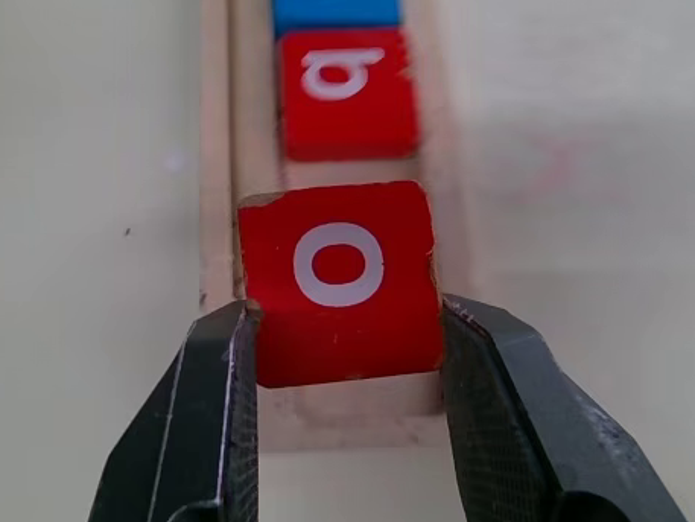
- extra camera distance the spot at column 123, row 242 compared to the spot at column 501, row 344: 52 millimeters.
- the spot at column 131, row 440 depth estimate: 62 millimeters.
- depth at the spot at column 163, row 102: 143 millimeters.
